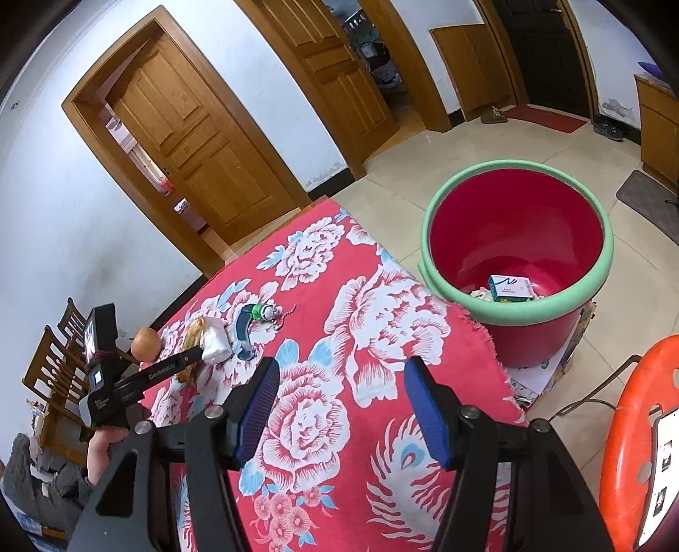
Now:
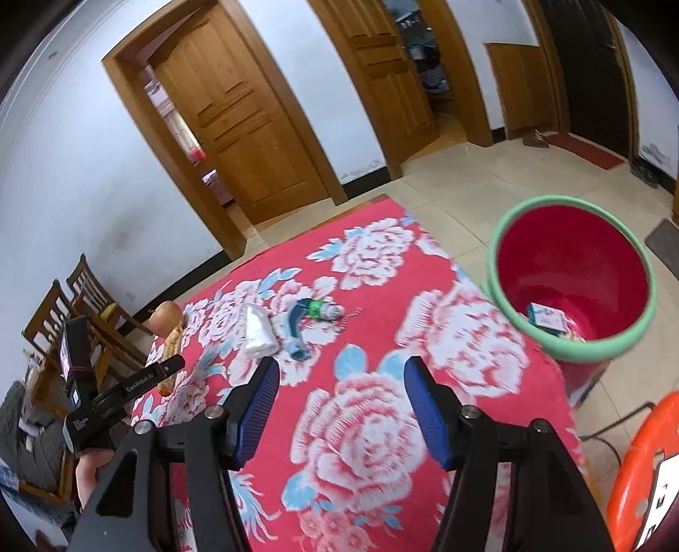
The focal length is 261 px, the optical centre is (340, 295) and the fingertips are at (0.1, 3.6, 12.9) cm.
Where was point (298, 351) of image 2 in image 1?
[242, 351]
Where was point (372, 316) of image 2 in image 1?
[305, 310]
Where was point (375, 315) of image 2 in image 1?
[308, 309]
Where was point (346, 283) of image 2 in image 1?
[285, 284]
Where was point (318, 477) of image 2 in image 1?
[264, 462]
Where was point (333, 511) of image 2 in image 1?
[278, 493]
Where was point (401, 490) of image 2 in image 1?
[331, 469]
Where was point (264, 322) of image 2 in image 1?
[219, 331]
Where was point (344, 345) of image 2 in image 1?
[283, 340]
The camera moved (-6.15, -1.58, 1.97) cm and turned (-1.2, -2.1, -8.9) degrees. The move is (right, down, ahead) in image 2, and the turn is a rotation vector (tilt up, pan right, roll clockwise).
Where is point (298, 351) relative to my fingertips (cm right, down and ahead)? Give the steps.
Same point in image 1: (242, 351)
Lens distortion: too large to triangulate
Estimated depth: about 25.6 cm
Right of the camera = (x - centre x) * depth / focal length = (298 - 340) * 25.6 / 261 = -4.1 cm
Down from the camera = (y - centre y) * depth / focal length = (351 - 295) * 25.6 / 261 = 5.5 cm
Offset = (right, down, depth) - fingertips = (-4.1, 5.5, 25.6) - (0.1, 3.6, 12.9) = (-4.2, 1.9, 12.7) cm
If I closed now, would that point be between the fingertips? no
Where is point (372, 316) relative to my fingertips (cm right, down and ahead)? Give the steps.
Same point in image 1: (305, 310)
Lens distortion: small
Corrected for the turn = (305, 310) rotated by (1.2, 2.1, 8.9) degrees = (313, 300)
Disparity in x = 313 - 372 = -59 px
Pixels from centre = 313 - 340 = -27 px
Depth = (focal length * move right - pixels from centre * move ahead) / disparity = (261 * (-6.15) - (-27) * 1.97) / (-59) = (-1605.15 - (-53.19)) / (-59) = -1551.96 / (-59) = 26.3 cm
Right of the camera = (x - centre x) * depth / focal length = (372 - 340) * 26.3 / 261 = 3.2 cm
Down from the camera = (y - centre y) * depth / focal length = (316 - 295) * 26.3 / 261 = 2.1 cm
Offset = (right, down, depth) - fingertips = (3.2, 2.1, 26.3) - (0.1, 3.6, 12.9) = (3.1, -1.5, 13.4) cm
If I closed now, would that point be between the fingertips? no
